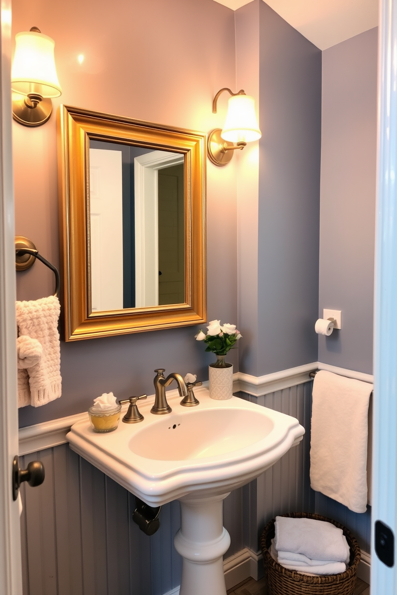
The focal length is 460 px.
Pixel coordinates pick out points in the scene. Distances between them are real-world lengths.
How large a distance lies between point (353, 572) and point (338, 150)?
172 cm

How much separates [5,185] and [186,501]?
3.36 ft

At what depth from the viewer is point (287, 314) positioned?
6.54 feet

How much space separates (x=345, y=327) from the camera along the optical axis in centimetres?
205

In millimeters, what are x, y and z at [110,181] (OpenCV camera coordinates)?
(-284, -374, 1482)

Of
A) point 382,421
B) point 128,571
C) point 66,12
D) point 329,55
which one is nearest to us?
point 382,421

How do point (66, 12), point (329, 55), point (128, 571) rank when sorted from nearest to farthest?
point (66, 12)
point (128, 571)
point (329, 55)

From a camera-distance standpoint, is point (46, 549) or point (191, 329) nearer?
point (46, 549)

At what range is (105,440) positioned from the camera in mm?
1356

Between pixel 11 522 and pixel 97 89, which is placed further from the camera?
pixel 97 89

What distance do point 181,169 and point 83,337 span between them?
2.35 ft

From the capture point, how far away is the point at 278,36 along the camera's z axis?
1865mm

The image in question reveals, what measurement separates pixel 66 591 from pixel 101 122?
149 cm

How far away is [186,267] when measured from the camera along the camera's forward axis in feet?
5.69

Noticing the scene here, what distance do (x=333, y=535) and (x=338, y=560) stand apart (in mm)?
102

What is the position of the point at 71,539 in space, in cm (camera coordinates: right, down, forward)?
(-40, 77, 146)

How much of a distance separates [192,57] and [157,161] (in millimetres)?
445

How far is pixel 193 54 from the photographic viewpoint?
1.72m

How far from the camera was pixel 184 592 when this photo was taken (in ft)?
4.86

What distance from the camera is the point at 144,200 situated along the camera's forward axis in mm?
1582

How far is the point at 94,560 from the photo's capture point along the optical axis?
1.52m

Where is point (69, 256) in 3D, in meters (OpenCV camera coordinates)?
(-0.39, -0.12, 1.39)

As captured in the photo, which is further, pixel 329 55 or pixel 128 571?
pixel 329 55
